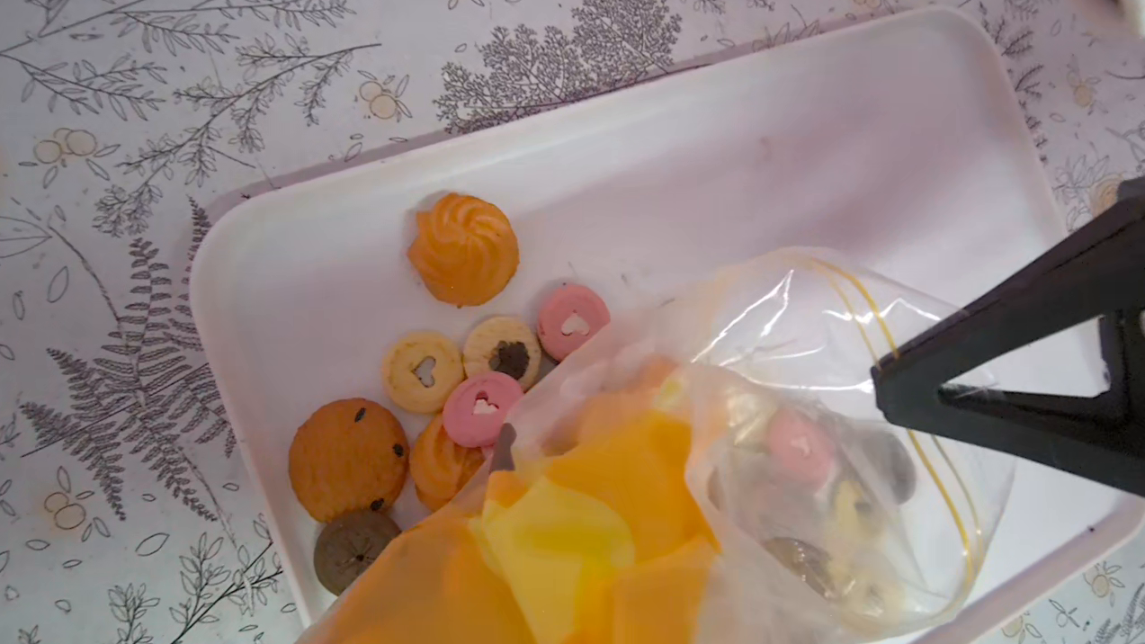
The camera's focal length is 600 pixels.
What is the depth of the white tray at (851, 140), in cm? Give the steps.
Physical span ≈ 38.7 cm
Opposite edges: (236, 431), (1000, 62)
Apparent span = √((1000 - 236)² + (431 - 62)²) = 848 px
Distance from the camera = focal length · physical span / apparent span = 600 · 38.7 / 848 = 27.4 cm
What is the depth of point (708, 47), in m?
0.28
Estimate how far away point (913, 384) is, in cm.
16.0
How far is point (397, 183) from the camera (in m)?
0.23
